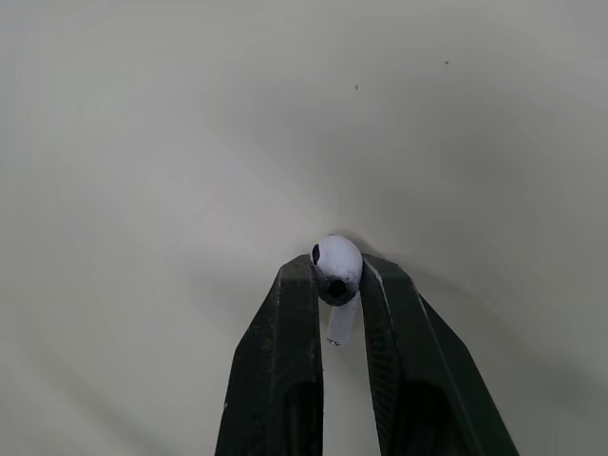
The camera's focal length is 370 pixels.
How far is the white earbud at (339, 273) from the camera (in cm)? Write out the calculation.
Real span: about 2.6 cm
Edges: (332, 234), (351, 329)
Span in pixels = sqrt((351 - 332)^2 + (329 - 234)^2) = 97 px
Depth = focal length * real span / span in pixels = 370 * 2.6 / 97 = 9.9 cm
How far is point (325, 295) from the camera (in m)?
0.093
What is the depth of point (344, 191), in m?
0.104
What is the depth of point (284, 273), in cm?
8.4
